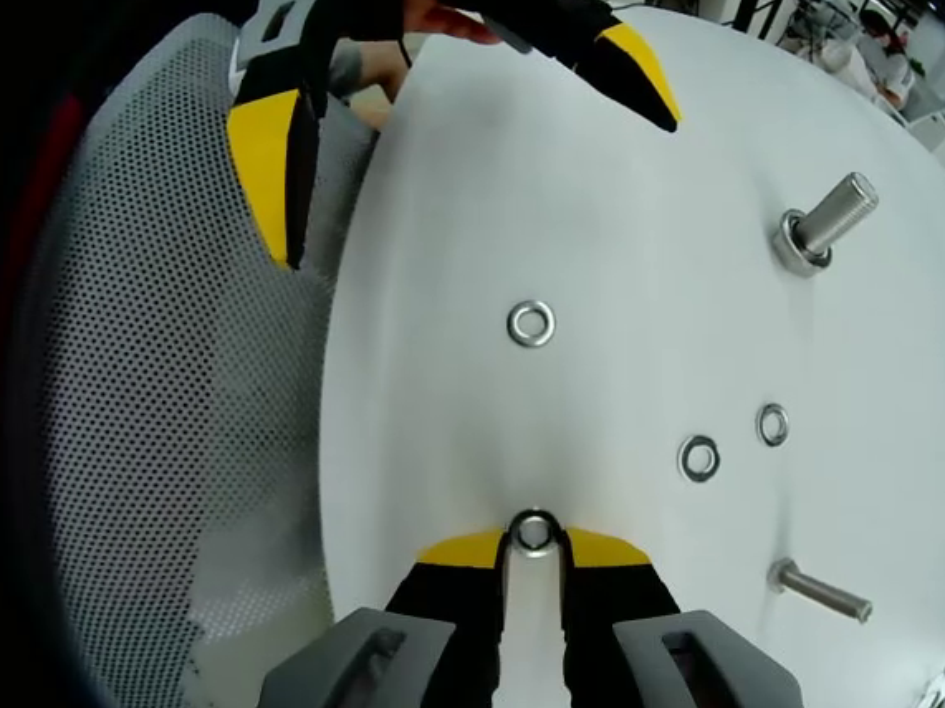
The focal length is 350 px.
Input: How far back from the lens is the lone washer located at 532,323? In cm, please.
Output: 14.0 cm
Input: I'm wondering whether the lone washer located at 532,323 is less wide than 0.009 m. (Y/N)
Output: N
